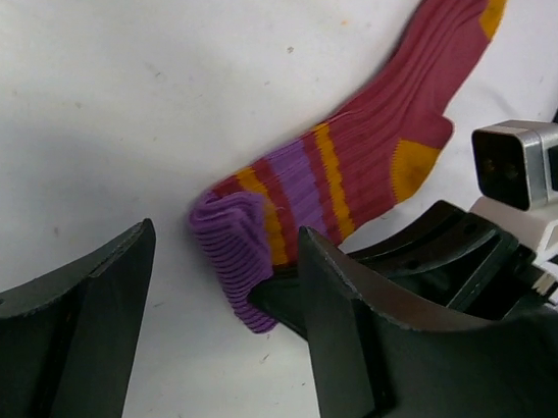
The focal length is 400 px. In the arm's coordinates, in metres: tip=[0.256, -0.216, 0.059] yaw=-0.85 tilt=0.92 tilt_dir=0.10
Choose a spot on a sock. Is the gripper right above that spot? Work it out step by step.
Sock: at (367, 157)
Spot straight below the gripper: (165, 207)
Gap right in the image ≈ 0.124 m
Gap up in the image ≈ 0.018 m
Image right, in the arm's axes = (cos(yaw), sin(yaw)) = (cos(-0.85), sin(-0.85)) = (0.660, -0.751)
Image up, in the arm's axes = (-sin(yaw), cos(yaw)) = (0.751, 0.660)
Move = gap right * image right + gap up * image up = 0.124 * (0.660, -0.751) + 0.018 * (0.751, 0.660) = (0.095, -0.081) m
New position = tip + move = (0.256, -0.216) + (0.095, -0.081) = (0.351, -0.297) m
Distance to move = sqrt(0.095^2 + (-0.081)^2) = 0.125 m
Lined up (within 0.02 m)? 0.125 >= 0.02, so no
